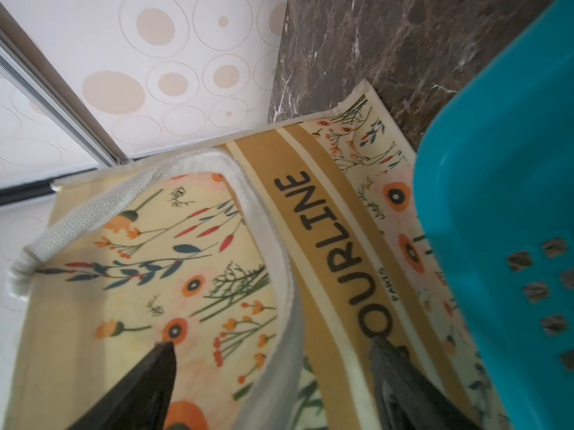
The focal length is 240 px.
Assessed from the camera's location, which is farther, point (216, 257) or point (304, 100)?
point (304, 100)

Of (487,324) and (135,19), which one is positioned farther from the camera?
(135,19)

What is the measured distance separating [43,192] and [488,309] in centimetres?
85.1

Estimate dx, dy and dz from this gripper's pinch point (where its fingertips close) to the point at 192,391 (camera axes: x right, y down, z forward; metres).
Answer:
(-0.037, 0.026, 0.013)

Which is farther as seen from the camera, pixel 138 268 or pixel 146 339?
pixel 138 268

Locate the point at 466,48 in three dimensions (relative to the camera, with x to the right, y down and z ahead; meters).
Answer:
(0.120, -0.105, 0.168)

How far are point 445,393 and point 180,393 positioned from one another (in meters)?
0.137

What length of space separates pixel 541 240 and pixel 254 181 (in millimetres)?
153

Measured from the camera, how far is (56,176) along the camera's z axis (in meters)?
0.586

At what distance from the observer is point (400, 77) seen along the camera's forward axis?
220mm

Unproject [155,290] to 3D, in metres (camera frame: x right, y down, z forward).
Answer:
(-0.078, 0.042, 0.138)

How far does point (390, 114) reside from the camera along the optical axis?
9.50 inches

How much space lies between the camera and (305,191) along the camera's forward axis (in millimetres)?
182

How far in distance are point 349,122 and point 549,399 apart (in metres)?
0.237

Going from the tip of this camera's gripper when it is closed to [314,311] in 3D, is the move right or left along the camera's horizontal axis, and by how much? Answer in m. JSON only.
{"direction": "right", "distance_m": 0.021}

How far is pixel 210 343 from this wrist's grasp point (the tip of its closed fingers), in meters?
0.044

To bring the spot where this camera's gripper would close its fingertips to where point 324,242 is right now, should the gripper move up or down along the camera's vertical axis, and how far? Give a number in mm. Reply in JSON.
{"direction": "up", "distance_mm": 33}

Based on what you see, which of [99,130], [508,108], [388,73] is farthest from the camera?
[99,130]

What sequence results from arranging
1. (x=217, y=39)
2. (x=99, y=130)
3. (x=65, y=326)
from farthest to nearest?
1. (x=99, y=130)
2. (x=217, y=39)
3. (x=65, y=326)

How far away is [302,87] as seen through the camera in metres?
0.402

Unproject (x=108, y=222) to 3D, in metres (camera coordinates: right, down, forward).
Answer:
(-0.122, 0.005, 0.156)

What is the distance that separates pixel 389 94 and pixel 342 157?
0.081 metres

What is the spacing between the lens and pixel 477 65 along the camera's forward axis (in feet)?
0.540

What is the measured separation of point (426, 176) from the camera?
0.316ft

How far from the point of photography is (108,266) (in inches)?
5.66

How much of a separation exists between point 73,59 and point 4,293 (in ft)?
1.747

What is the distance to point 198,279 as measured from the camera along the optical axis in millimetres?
141
